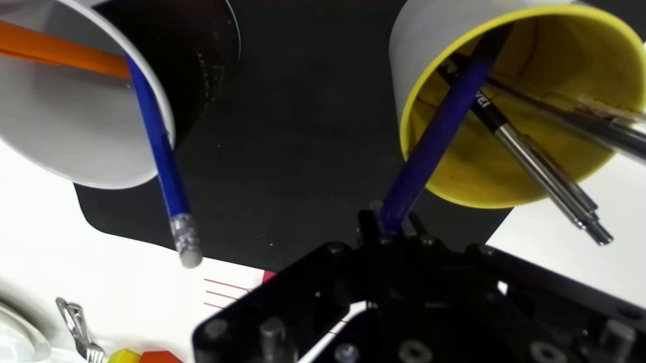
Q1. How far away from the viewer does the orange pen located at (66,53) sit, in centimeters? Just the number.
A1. 15.9

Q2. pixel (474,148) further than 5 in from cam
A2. Yes.

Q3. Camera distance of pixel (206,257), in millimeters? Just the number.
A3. 385

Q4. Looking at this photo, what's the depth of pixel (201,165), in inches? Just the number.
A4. 11.9

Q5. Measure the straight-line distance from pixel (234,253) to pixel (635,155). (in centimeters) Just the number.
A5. 33.0

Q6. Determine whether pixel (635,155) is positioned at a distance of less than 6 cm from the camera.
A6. No.

